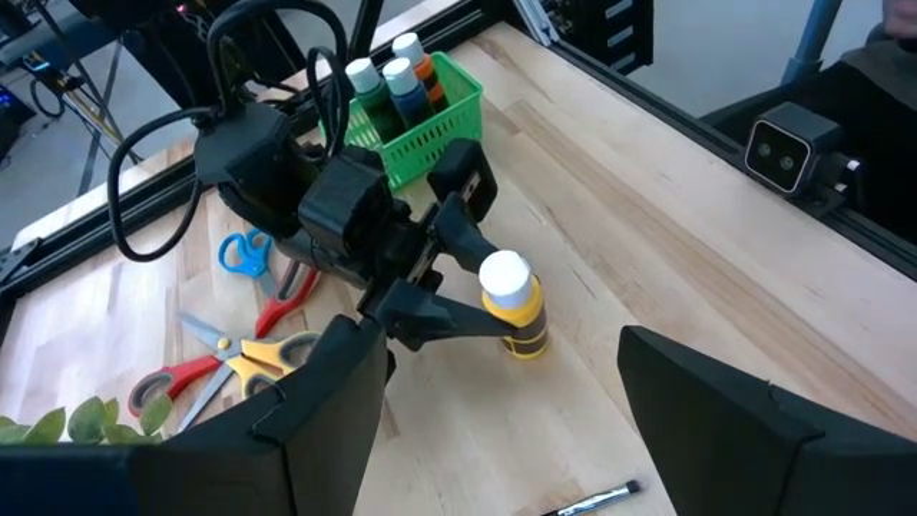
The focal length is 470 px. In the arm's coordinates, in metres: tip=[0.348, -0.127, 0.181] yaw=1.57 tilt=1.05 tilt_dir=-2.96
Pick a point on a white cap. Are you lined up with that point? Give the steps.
White cap: pixel (505, 274)
Going straight down, the gripper lands at: (591, 508)
Error right in the image ~ -0.019 m
Error up in the image ~ 0.095 m
Image right, in the arm's axes = (cos(yaw), sin(yaw)) = (cos(1.57), sin(1.57)) = (0.001, 1.000)
Image up, in the arm's axes = (-sin(yaw), cos(yaw)) = (-1.000, 0.001)
Move = error right * image right + error up * image up = -0.019 * (0.001, 1.000) + 0.095 * (-1.000, 0.001) = (-0.095, -0.019) m
Goal = tip + move = (0.348, -0.127) + (-0.095, -0.019) = (0.253, -0.146) m
Length of the move = sqrt((-0.095)**2 + (-0.019)**2) = 0.097 m
Lined up (within 0.02 m)? 0.097 >= 0.02, so no
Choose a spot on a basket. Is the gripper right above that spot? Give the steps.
Basket: pixel (411, 151)
Going straight down, the gripper lands at: (591, 508)
Error right in the image ~ -0.113 m
Error up in the image ~ 0.306 m
Image right, in the arm's axes = (cos(yaw), sin(yaw)) = (cos(1.57), sin(1.57)) = (0.001, 1.000)
Image up, in the arm's axes = (-sin(yaw), cos(yaw)) = (-1.000, 0.001)
Move = error right * image right + error up * image up = -0.113 * (0.001, 1.000) + 0.306 * (-1.000, 0.001) = (-0.306, -0.113) m
Goal = tip + move = (0.348, -0.127) + (-0.306, -0.113) = (0.042, -0.240) m
Length of the move = sqrt((-0.306)**2 + (-0.113)**2) = 0.326 m
Lined up (within 0.02 m)? 0.326 >= 0.02, so no
